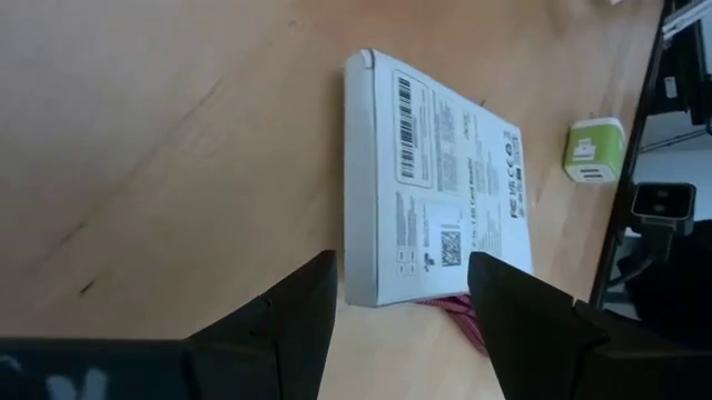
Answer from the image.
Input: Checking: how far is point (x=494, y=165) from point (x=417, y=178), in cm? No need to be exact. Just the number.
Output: 6
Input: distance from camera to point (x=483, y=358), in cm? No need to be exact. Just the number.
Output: 20
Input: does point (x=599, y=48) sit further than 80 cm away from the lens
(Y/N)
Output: N
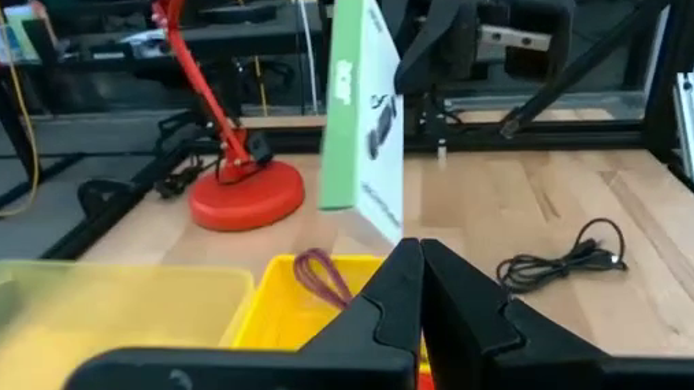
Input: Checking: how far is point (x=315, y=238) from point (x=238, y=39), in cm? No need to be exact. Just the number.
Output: 68
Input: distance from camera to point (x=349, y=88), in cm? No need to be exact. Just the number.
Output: 18
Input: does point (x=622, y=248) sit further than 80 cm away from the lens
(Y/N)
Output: N
